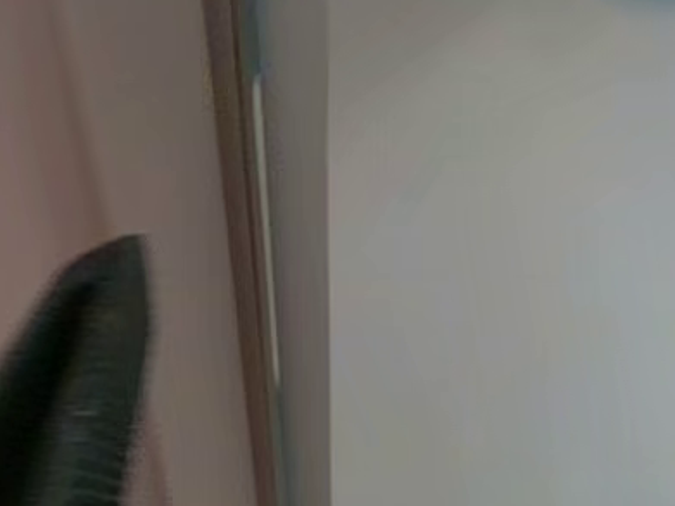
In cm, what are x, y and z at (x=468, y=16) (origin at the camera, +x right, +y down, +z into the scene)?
(3.2, -5.9, 28.6)

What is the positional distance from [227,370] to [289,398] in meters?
0.024

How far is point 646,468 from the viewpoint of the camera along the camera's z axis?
20.45 inches

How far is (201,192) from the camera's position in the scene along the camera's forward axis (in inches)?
12.67

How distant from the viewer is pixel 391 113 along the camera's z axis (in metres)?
0.297

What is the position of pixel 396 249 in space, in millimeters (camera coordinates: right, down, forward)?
(16, 0, 333)

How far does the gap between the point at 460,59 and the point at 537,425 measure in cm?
19.3

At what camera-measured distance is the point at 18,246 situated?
0.321 meters

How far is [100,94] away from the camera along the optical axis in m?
0.290

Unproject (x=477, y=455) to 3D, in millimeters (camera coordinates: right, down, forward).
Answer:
(52, 79, 432)

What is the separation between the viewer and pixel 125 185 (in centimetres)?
31.2

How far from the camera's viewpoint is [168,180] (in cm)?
31.5

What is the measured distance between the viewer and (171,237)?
12.94 inches

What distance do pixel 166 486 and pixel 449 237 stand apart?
14.8cm

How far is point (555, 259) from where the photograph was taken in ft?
1.223
